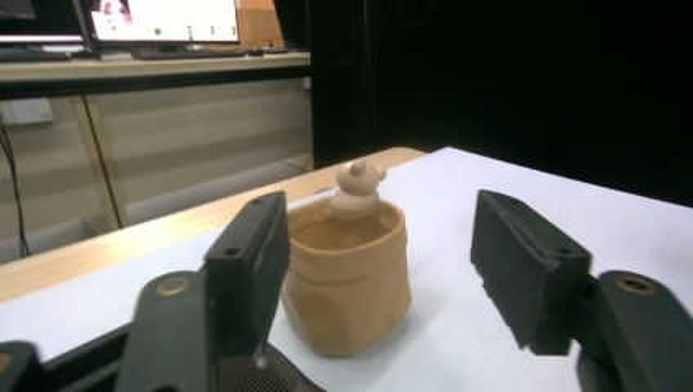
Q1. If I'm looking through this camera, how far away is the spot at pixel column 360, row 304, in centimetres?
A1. 19.6

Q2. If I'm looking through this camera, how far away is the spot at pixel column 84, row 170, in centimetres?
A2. 117.2

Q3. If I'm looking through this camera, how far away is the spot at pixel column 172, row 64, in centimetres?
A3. 119.1

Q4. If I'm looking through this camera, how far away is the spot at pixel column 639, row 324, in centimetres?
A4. 5.6

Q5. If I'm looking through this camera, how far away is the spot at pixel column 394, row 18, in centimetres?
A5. 129.7

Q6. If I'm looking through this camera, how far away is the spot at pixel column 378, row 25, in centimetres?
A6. 135.6

